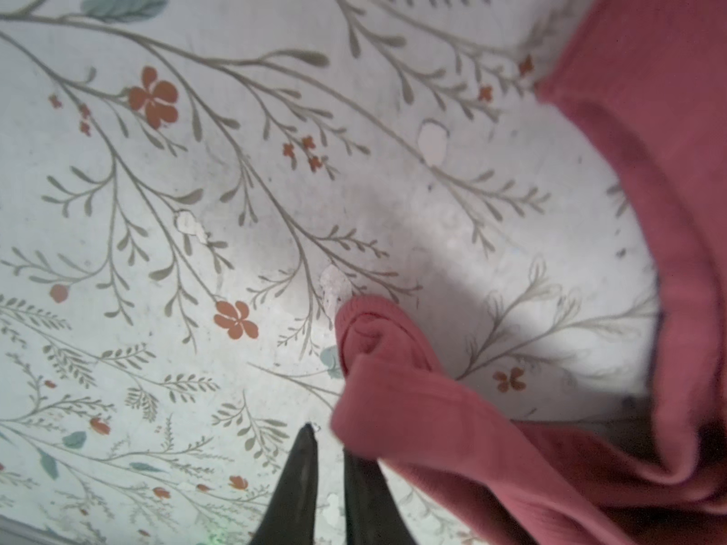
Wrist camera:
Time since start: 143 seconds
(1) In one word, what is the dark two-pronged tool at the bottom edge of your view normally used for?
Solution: Gripping
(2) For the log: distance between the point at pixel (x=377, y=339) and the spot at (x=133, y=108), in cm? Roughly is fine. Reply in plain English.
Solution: The real-world distance between the point at pixel (x=377, y=339) and the spot at (x=133, y=108) is approximately 10 centimetres.
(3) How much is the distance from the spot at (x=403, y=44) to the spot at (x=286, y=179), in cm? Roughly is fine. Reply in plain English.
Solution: Taking depth into account, the spot at (x=403, y=44) and the spot at (x=286, y=179) are 5 centimetres apart.
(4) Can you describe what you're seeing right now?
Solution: I see a folded, reddish-pink piece of fabric lying on a pale surface with a pattern of leafy branches and small flowers, with the dark tips of a gripper at the bottom edge.
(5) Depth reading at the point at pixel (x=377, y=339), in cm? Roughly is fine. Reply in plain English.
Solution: Looking through the camera, the point at pixel (x=377, y=339) is about 11 centimetres away.
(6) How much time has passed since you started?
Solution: It has been 143 seconds since I started.
